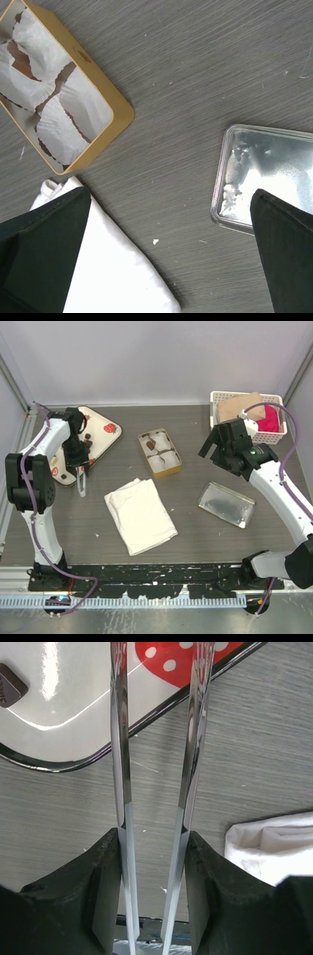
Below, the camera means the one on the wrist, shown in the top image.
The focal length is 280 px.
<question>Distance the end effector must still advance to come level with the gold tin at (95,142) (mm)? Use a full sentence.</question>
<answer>In the gripper's forward direction, the gap from the tips to the gold tin at (95,142) measures 145 mm.</answer>
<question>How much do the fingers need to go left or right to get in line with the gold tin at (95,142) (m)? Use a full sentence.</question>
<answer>The left/right displacement of the gold tin at (95,142) relative to the tool tip is 0.086 m left.</answer>
